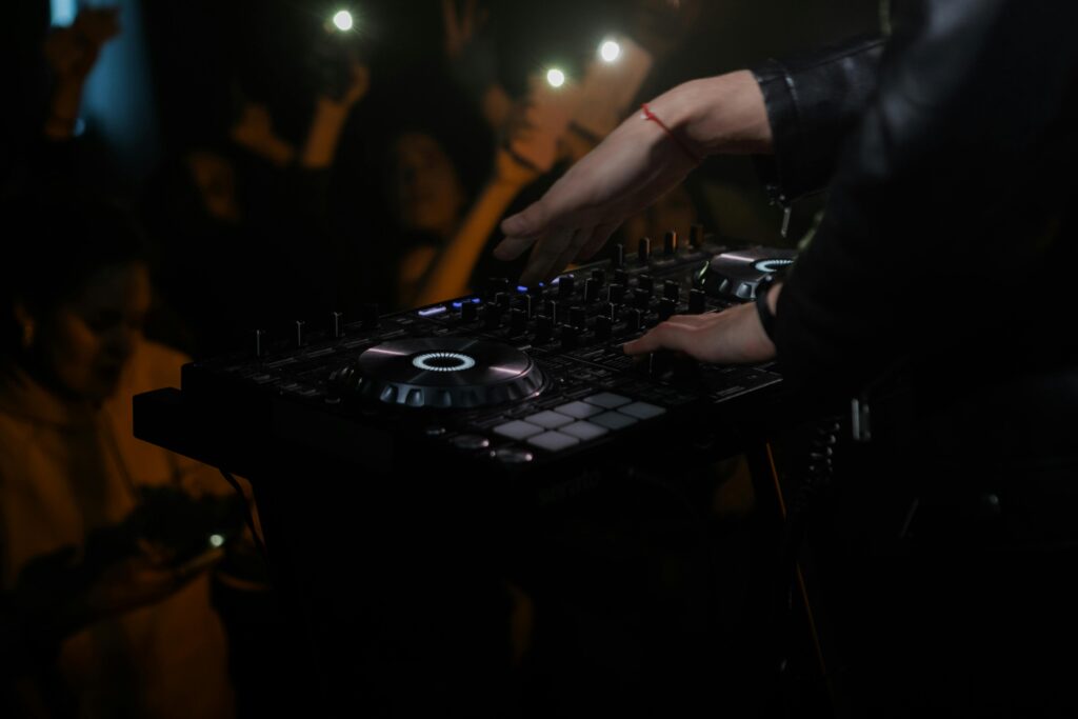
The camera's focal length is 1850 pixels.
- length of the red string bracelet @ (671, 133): 0.2 feet.
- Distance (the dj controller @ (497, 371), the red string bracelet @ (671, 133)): 0.8 feet.
